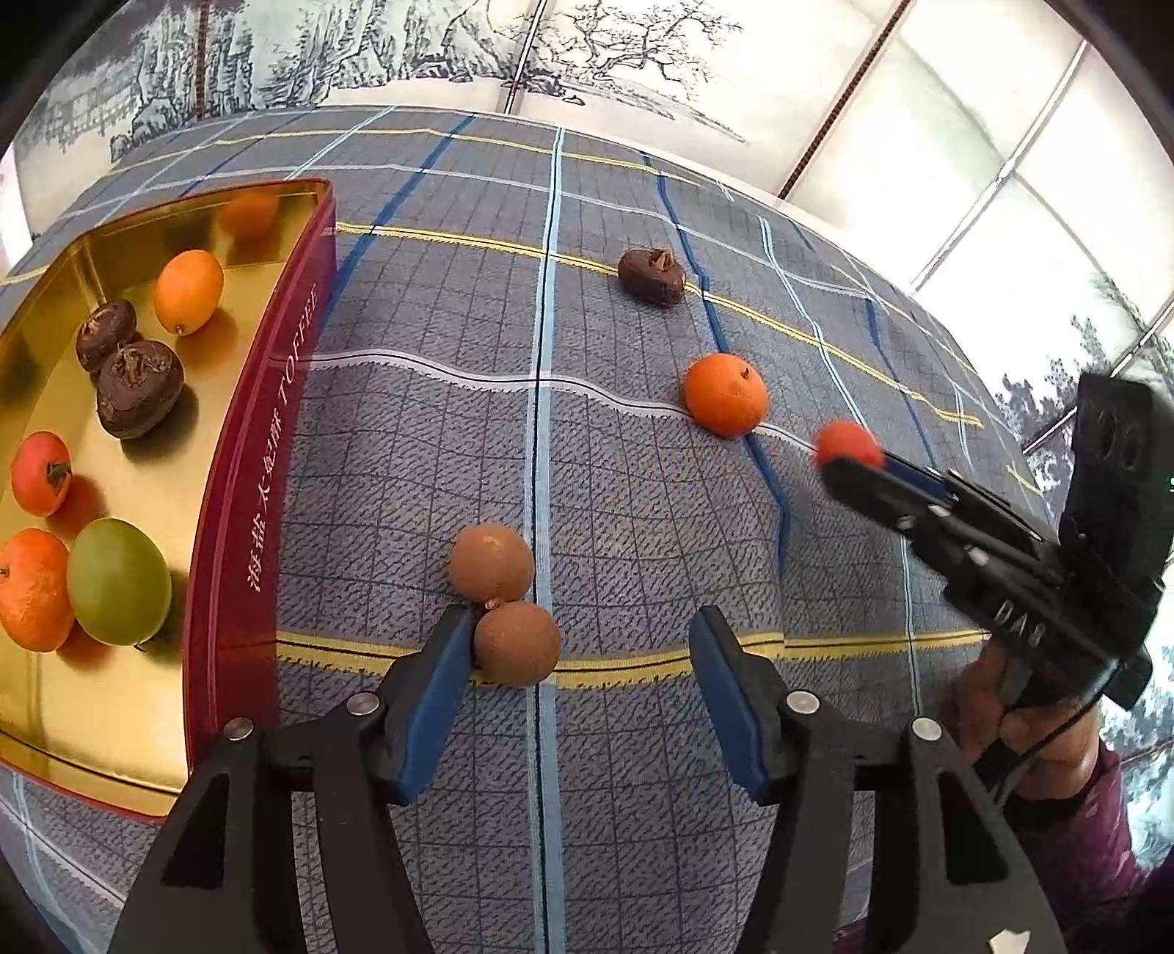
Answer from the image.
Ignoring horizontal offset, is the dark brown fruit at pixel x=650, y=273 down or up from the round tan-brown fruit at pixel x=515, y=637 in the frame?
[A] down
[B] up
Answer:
[B]
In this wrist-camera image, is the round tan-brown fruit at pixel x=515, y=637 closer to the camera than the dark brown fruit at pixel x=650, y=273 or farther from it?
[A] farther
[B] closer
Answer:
[B]
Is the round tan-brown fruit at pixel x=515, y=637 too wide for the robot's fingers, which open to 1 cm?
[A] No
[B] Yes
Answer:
[B]
